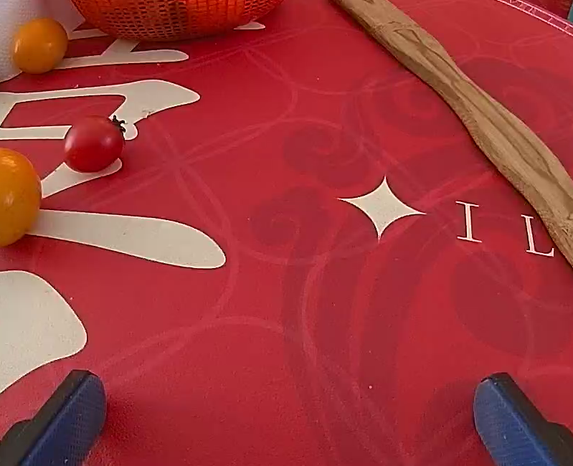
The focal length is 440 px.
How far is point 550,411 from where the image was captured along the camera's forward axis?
0.104m

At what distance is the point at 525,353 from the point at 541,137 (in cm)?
11.3

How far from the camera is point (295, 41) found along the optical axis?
22.4cm

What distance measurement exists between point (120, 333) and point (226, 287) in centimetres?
3.5

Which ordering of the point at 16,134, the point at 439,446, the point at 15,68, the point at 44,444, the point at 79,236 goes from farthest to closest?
1. the point at 15,68
2. the point at 16,134
3. the point at 79,236
4. the point at 439,446
5. the point at 44,444

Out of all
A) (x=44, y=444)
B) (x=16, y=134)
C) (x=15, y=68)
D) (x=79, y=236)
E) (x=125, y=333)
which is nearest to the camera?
(x=44, y=444)

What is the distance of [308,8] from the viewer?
0.254 metres

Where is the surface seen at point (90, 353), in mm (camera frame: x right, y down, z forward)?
(-57, 35, 117)

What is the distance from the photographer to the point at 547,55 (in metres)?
0.234

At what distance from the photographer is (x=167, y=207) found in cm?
15.1

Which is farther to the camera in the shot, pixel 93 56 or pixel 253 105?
pixel 93 56

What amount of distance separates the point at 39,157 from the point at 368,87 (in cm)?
15.2

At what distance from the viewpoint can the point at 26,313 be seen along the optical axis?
124 millimetres

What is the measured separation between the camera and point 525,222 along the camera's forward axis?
147mm

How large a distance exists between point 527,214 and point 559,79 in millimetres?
129

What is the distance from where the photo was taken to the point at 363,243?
14.1cm

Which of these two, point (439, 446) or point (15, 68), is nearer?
point (439, 446)

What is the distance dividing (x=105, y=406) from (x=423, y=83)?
19.2 centimetres

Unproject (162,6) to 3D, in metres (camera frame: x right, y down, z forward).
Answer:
(-0.061, -0.112, 0.192)

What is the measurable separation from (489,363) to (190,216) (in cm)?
10.7

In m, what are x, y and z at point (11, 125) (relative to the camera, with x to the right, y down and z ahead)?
(-0.137, -0.055, 0.186)

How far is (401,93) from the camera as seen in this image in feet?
0.639
